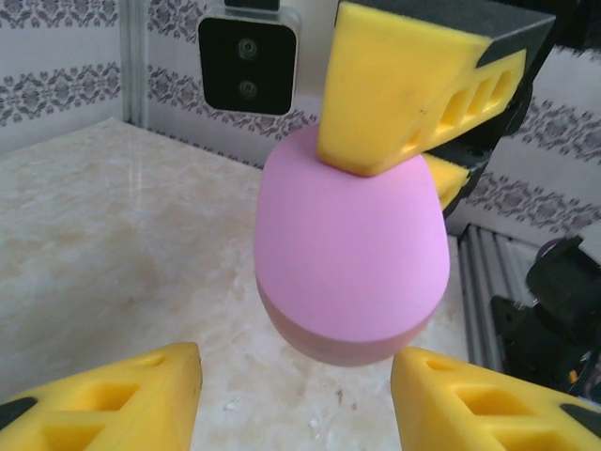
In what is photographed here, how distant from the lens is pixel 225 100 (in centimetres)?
16.8

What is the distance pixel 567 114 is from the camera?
56.5 cm

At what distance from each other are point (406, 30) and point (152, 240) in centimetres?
44.5

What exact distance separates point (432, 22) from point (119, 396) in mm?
96

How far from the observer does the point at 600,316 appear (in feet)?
1.094

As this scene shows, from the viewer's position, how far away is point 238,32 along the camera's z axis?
0.487 feet

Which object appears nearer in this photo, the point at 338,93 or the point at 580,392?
the point at 338,93

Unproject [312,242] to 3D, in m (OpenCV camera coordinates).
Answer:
(0.004, 0.003, 0.073)

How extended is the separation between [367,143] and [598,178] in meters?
0.705

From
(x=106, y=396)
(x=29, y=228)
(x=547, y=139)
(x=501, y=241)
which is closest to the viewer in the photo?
(x=106, y=396)

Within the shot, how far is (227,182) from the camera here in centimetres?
63.2

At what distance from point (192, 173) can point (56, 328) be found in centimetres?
35.0

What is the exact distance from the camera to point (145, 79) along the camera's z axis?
765 millimetres

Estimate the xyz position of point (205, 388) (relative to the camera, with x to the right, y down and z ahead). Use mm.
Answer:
(-78, 140, 321)

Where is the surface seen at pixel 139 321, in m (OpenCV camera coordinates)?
(-0.153, 0.092, 0.363)

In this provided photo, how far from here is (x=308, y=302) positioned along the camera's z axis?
6.6 cm

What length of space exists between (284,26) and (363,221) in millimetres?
107

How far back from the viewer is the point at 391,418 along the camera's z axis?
1.098 ft

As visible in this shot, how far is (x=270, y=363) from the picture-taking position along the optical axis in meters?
0.357

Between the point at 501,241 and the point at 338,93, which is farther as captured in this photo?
the point at 501,241

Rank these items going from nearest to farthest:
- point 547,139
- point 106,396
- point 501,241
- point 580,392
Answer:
point 106,396, point 580,392, point 547,139, point 501,241

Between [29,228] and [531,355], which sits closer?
[531,355]

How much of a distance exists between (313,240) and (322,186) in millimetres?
14
